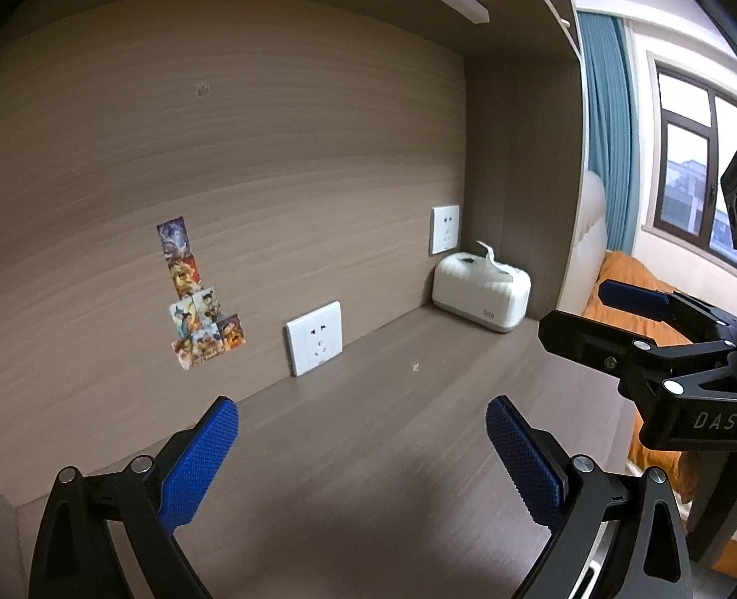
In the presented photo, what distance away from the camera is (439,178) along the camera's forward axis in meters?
0.49

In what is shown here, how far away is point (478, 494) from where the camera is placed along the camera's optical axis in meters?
0.24

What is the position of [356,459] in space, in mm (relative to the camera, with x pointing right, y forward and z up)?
(-12, 291, -166)

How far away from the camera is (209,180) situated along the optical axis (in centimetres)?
25.1

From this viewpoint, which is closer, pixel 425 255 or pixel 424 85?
pixel 424 85

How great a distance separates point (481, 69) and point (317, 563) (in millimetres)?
744

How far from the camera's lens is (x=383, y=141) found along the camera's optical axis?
383mm

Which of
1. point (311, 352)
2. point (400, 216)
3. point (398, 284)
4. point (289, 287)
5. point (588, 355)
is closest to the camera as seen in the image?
point (588, 355)

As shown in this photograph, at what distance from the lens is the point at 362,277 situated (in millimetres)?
444

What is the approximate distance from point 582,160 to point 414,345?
425 mm

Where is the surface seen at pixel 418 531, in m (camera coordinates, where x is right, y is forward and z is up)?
(0.047, 0.215, -0.205)

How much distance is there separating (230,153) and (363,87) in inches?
7.70

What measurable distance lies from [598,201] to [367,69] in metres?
1.61

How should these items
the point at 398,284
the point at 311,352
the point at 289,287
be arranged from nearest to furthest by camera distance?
the point at 289,287 < the point at 311,352 < the point at 398,284

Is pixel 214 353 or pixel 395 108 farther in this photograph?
pixel 395 108

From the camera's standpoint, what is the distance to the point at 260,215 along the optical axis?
0.998 ft

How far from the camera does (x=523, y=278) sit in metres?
0.48

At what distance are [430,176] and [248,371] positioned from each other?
0.41 metres

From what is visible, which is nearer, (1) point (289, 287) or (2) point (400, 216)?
(1) point (289, 287)

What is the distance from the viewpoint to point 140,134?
185 mm

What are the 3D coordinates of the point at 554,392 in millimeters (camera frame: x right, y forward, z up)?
(264, 363, -126)

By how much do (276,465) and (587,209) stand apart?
122.5 cm

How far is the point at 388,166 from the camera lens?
0.41m
